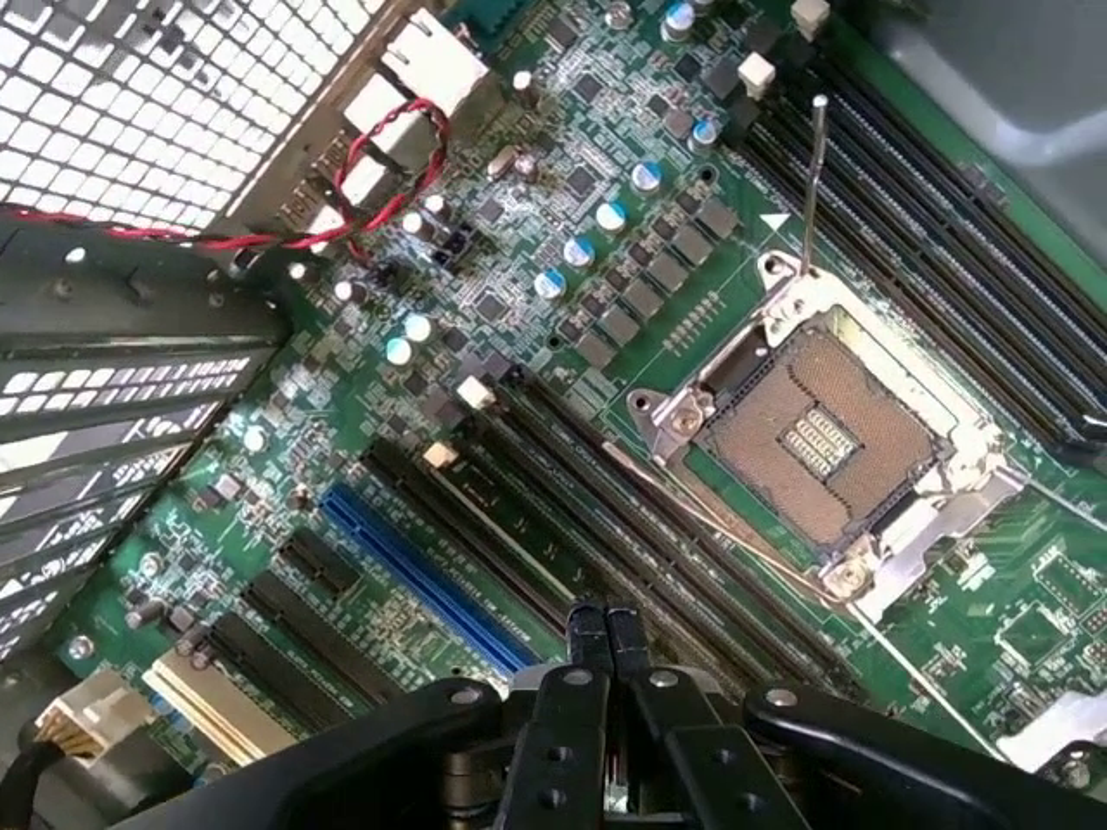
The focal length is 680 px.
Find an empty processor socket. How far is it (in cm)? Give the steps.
Pixel: (829, 426)
Endpoints: (755, 377), (886, 508)
Span in the image = sqrt((886 - 755)^2 + (508 - 377)^2) = 185 px
Actual span: about 5.7 cm
Depth = focal length * actual span / span in the image = 680 * 5.7 / 185 = 21.0 cm
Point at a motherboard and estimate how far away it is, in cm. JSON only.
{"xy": [571, 258], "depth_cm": 19.7}
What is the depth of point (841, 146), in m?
0.193
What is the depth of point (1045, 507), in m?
0.203
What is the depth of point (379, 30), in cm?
16.8
